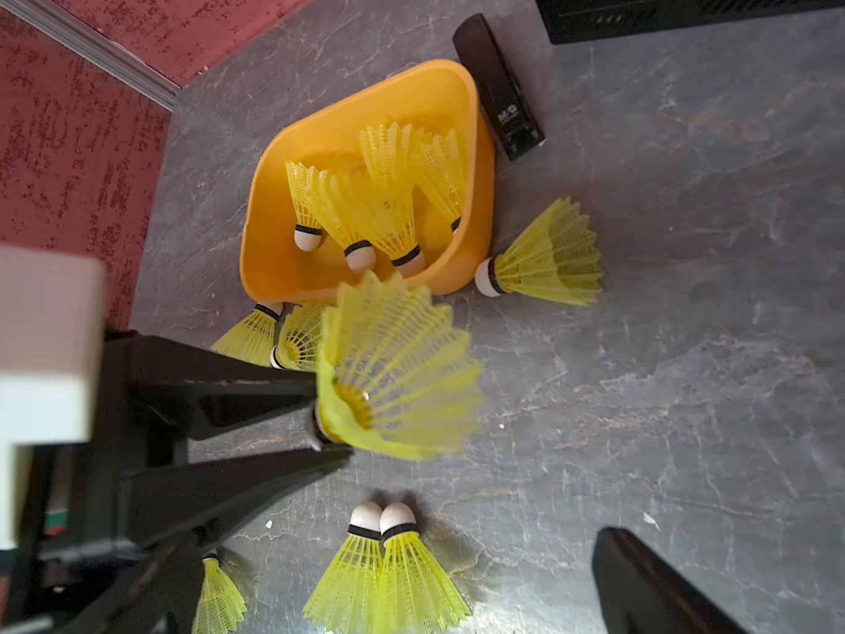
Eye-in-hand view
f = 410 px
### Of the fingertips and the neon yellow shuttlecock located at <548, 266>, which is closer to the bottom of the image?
the fingertips

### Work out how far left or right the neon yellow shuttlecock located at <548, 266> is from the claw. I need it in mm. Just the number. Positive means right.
+87

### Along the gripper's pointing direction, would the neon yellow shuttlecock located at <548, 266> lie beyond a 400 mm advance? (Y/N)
N

